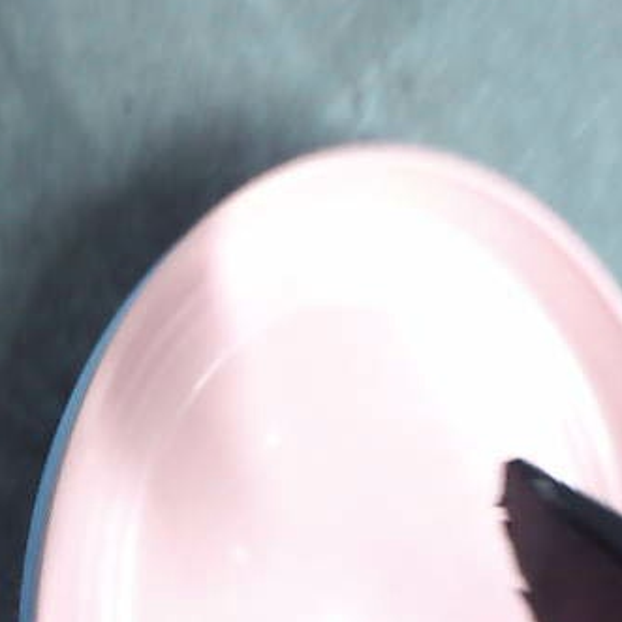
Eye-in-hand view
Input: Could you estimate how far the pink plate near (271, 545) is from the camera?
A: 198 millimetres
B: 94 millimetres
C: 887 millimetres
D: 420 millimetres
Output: A
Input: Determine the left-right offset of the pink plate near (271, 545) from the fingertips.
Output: right: 18 millimetres
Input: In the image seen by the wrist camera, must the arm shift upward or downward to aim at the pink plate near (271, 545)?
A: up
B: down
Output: B
